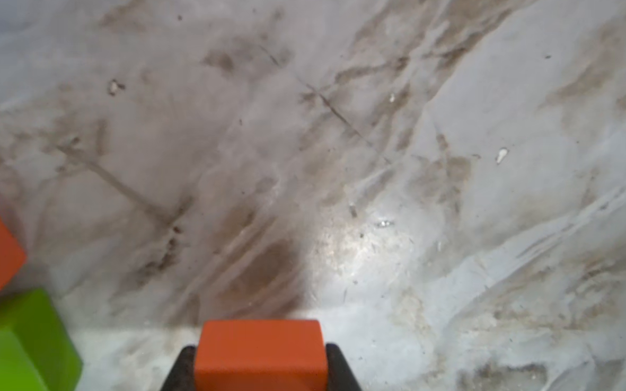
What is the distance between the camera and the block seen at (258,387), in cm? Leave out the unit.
8.4
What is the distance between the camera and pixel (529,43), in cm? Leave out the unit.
9.7
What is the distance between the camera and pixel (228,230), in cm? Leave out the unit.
9.8
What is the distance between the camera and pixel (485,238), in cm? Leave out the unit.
11.7
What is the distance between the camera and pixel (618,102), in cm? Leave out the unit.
10.9
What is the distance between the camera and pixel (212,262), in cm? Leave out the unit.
10.0
